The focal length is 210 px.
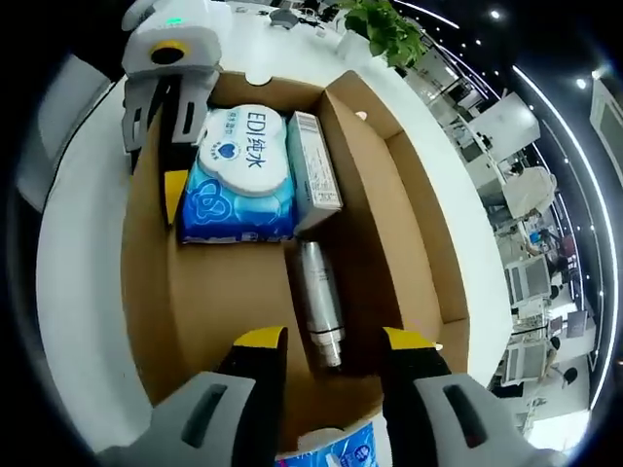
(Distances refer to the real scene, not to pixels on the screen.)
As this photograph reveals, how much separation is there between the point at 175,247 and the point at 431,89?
23.117ft

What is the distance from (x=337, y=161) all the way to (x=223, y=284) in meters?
0.147

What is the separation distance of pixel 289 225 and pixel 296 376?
0.448 feet

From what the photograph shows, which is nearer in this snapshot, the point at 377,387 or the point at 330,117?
the point at 377,387

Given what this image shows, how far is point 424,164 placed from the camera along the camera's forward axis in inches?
17.81

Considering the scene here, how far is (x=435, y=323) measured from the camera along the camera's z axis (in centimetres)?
20.0

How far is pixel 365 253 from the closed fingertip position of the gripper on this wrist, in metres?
0.052

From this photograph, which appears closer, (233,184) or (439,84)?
(233,184)

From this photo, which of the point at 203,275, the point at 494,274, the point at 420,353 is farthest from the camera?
the point at 494,274

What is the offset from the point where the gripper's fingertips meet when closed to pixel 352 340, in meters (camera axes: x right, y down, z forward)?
(0.010, 0.032, 0.032)

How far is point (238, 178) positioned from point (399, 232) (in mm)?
142

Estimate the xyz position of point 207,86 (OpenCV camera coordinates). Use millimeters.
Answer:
(-92, -118, 105)

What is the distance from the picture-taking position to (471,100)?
12.534 ft

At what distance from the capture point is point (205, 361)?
12.5 cm

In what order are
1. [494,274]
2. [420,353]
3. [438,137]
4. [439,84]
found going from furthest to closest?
[439,84] > [438,137] > [494,274] > [420,353]

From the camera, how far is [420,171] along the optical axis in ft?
0.869

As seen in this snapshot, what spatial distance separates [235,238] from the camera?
0.509 ft

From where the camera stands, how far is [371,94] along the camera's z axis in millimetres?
207

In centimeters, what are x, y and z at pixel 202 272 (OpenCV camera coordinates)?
(-10.7, 2.9, 15.1)

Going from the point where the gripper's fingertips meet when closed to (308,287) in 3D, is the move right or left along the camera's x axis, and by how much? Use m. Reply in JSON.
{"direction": "left", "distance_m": 0.028}

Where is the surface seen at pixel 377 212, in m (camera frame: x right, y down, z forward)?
(0.037, -0.019, 0.150)

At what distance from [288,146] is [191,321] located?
182 millimetres

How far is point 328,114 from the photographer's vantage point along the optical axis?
0.588 feet

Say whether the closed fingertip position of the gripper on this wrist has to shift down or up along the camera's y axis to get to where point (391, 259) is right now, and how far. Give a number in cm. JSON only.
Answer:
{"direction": "up", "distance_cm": 4.1}

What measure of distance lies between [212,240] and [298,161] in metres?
0.099

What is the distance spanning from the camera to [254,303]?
0.165 metres

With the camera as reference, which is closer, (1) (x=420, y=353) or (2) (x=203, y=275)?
(1) (x=420, y=353)
